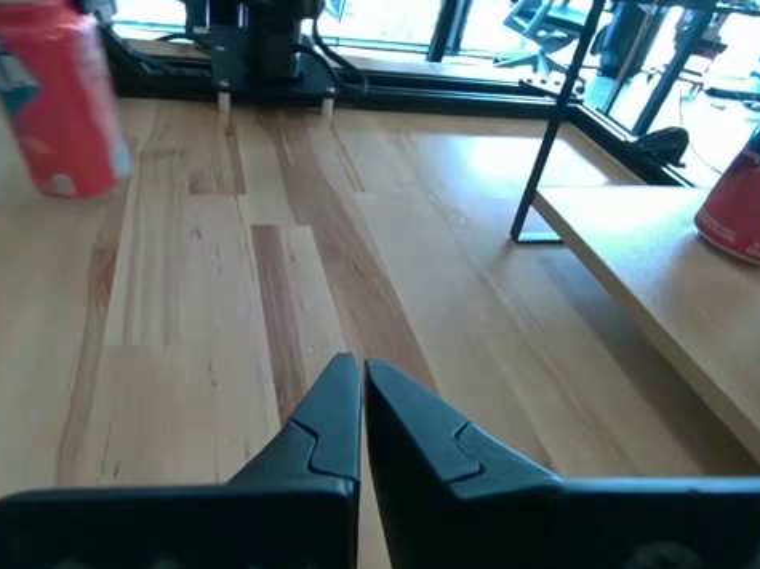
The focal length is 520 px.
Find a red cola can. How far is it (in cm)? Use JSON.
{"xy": [37, 42], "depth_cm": 28.6}
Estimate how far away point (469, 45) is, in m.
3.45
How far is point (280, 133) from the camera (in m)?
0.50
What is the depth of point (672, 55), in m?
3.14
